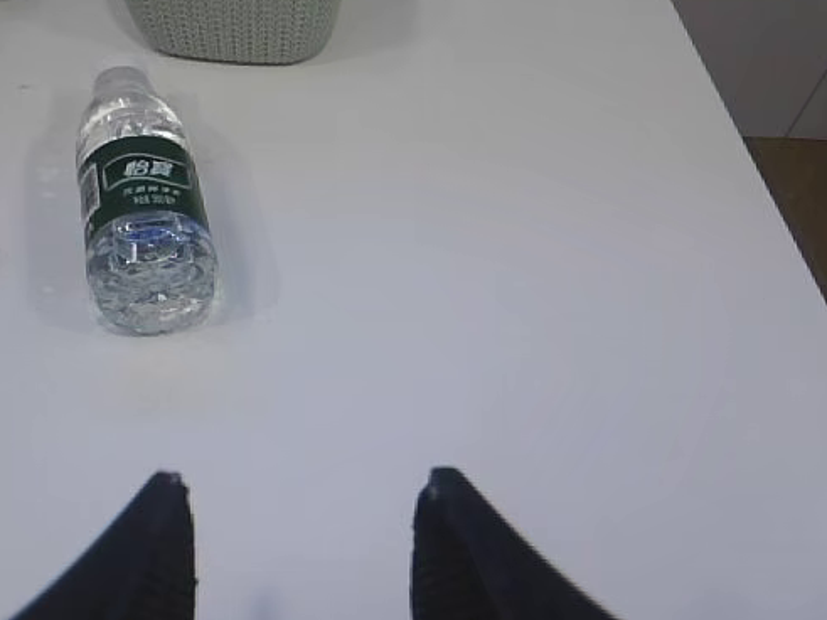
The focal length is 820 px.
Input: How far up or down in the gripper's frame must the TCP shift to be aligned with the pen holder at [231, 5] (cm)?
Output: 4.0 cm up.
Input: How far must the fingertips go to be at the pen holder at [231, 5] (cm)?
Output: 43.2 cm.
